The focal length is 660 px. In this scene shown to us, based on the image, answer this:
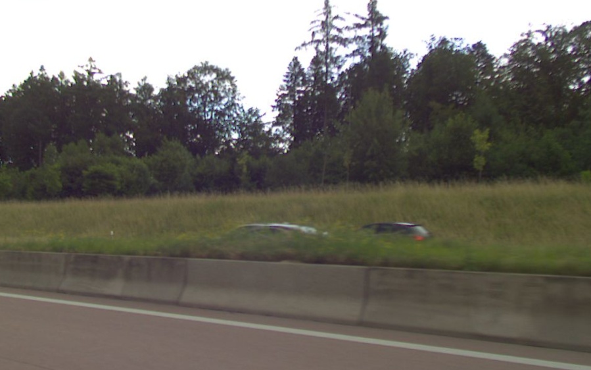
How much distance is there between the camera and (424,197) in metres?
39.2

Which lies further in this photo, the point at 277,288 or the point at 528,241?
the point at 277,288

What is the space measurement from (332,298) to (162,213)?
3995 cm

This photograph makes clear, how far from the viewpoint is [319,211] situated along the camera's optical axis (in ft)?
134

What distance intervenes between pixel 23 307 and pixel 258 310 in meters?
4.28

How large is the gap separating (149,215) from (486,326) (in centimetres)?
4081

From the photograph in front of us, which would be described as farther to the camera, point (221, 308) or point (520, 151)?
point (520, 151)

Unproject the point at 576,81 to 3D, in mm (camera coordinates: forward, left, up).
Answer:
(86777, -33368, 12111)

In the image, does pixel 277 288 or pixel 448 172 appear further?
pixel 448 172

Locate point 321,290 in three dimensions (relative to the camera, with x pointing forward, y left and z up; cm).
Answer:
(990, -37, -153)

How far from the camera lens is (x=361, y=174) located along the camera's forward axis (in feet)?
199

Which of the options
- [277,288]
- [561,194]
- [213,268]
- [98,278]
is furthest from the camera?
[561,194]

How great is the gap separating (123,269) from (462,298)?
6.45 meters

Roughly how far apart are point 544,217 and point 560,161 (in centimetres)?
2699

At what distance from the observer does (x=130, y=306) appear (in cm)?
1133

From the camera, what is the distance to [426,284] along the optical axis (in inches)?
357

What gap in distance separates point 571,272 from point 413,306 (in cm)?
192

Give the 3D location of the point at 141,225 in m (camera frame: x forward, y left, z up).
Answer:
(45.82, 11.07, -2.80)

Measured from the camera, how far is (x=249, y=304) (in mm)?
10412

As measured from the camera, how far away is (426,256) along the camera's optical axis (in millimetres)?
9427

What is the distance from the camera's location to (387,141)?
60.2 meters

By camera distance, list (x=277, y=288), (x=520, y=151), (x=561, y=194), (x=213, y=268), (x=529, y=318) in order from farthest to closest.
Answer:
(x=520, y=151) → (x=561, y=194) → (x=213, y=268) → (x=277, y=288) → (x=529, y=318)

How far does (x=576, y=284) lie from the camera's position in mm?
8140
